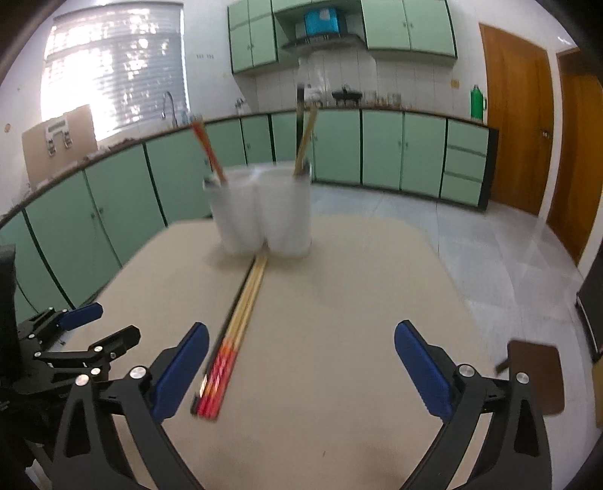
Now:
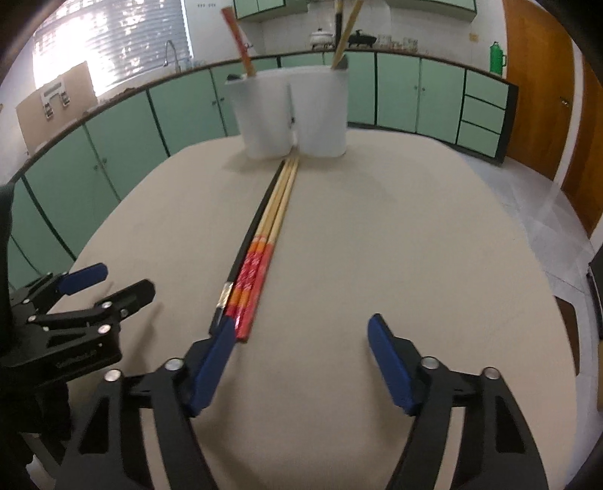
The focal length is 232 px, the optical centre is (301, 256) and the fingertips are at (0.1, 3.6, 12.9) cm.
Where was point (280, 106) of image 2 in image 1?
[250, 212]
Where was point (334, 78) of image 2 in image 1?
[296, 186]
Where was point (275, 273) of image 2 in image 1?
[240, 372]
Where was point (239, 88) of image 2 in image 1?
[214, 194]
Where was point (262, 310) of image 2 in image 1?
[228, 401]
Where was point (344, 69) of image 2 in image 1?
[306, 173]
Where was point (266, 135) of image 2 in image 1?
[238, 236]
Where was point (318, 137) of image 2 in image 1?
[284, 238]
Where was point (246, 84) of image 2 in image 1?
[219, 192]
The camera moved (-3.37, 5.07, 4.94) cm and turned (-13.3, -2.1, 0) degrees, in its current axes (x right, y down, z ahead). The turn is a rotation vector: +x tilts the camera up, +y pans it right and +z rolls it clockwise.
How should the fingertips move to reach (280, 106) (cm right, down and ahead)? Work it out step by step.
In image 1: (250, 212)
Lens distortion: too large to triangulate
Depth by eye ≈ 24.0 cm
Right of the camera ≈ -2.5 cm
Down from the camera ≈ -18.4 cm
Offset = (right, down, depth) - fingertips = (-2.5, -18.4, 24.0) - (0.1, 3.6, 12.9) = (-2.6, -22.0, 11.1) cm
Between the fingers? no
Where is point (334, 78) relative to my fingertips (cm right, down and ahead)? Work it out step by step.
In image 1: (296, 186)
Lens distortion: too large to triangulate
Depth by eye ≈ 20.0 cm
Right of the camera ≈ 3.6 cm
Down from the camera ≈ -19.8 cm
Offset = (right, down, depth) - fingertips = (3.6, -19.8, 20.0) - (0.1, 3.6, 12.9) = (3.5, -23.4, 7.1) cm
Between the fingers? no
